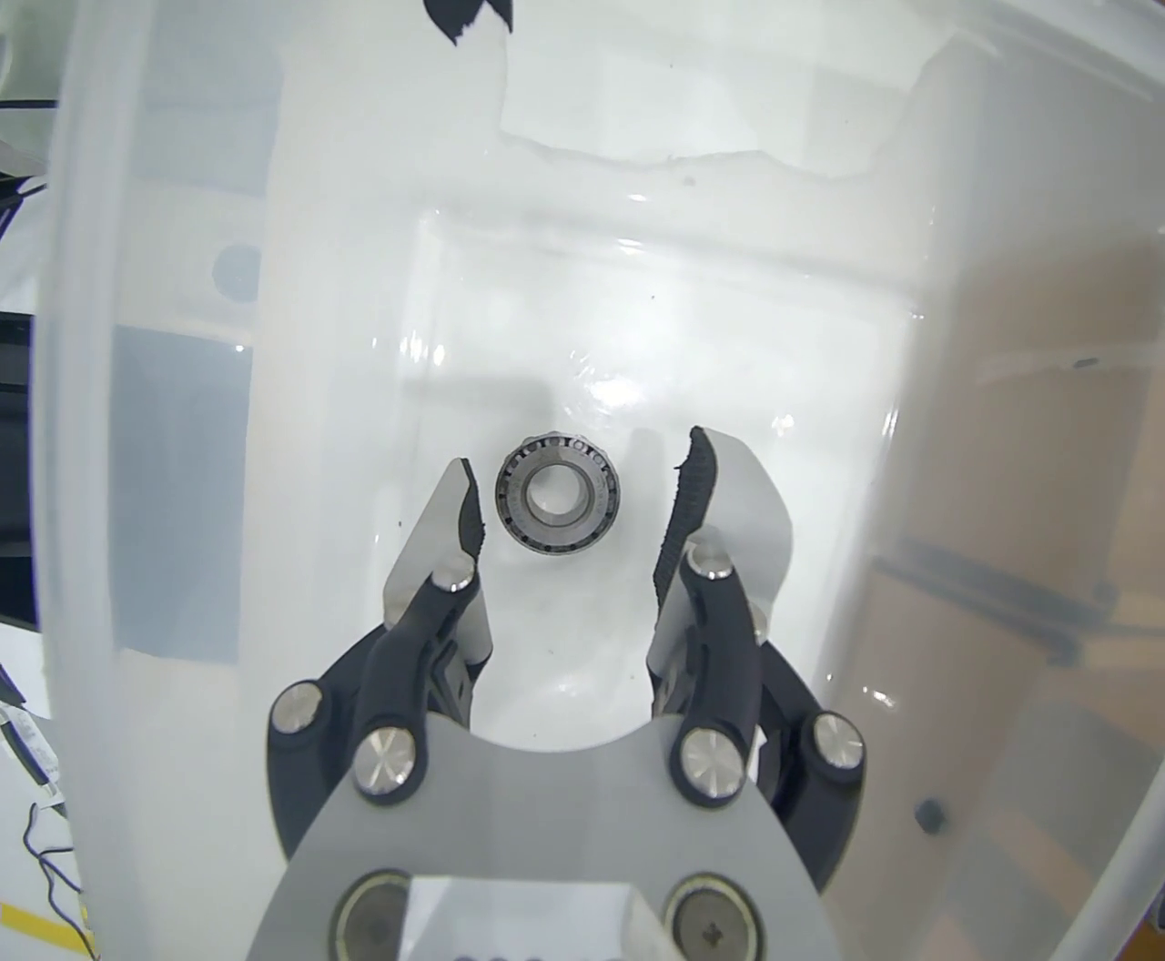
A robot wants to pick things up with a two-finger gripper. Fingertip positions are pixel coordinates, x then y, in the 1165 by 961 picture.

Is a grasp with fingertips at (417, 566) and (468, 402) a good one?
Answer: No

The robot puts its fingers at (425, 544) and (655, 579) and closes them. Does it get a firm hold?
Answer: No

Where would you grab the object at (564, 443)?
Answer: [[467, 476], [645, 502]]

